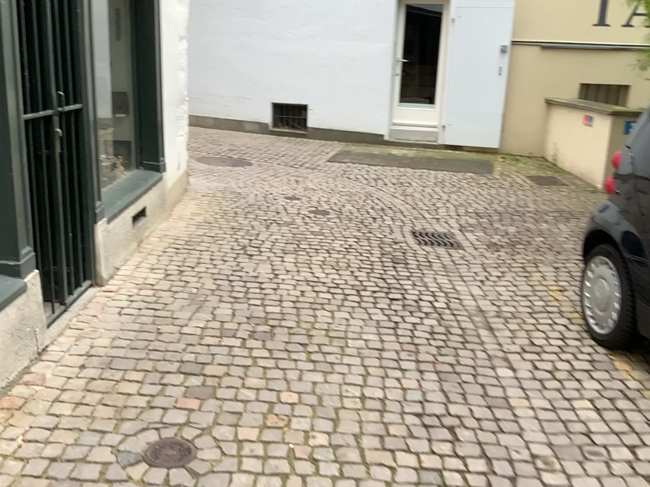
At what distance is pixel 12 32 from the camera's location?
2816 mm

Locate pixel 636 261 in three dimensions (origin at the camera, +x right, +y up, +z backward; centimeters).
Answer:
(159, -9, -355)

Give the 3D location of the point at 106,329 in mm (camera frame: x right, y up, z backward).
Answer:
(-1148, -451, -3605)

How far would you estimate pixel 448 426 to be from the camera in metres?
2.96

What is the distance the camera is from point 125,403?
2891mm

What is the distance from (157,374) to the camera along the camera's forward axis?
3.17 meters

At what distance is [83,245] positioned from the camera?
3793 mm

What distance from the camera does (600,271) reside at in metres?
3.78

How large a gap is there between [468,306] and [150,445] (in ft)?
8.12

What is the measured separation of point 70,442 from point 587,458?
2.02 metres

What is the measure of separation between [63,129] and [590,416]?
290 centimetres

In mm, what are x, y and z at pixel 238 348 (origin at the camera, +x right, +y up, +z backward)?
(-445, -541, -3539)

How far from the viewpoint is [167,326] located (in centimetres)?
373

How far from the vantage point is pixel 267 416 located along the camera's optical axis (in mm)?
2894

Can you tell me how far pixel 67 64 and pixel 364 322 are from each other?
214 centimetres

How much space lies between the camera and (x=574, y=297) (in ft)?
15.5

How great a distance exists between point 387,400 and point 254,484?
2.93ft
